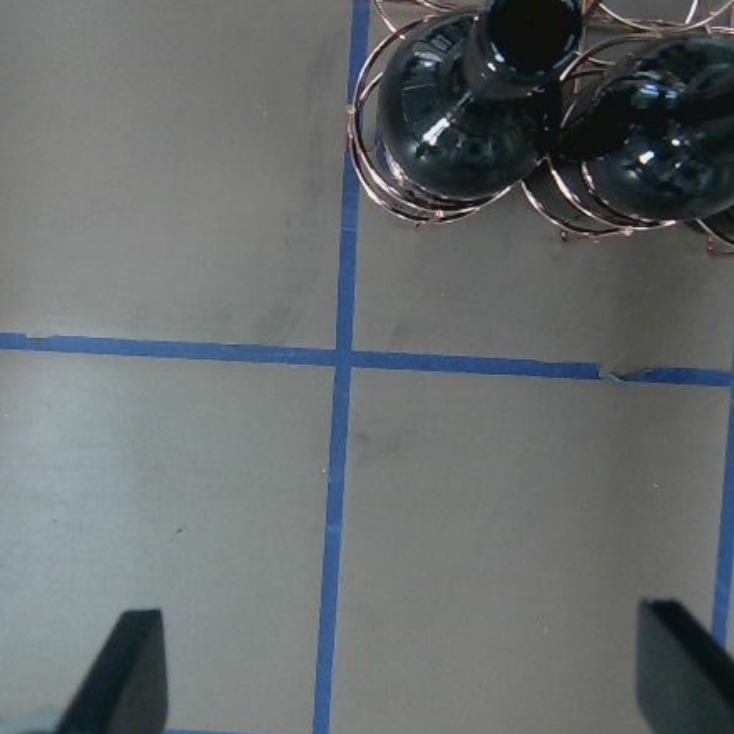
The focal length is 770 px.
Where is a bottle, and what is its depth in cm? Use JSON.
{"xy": [522, 35], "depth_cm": 20.5}
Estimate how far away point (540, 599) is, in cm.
46.9
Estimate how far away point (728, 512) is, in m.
0.466
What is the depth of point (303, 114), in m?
0.456
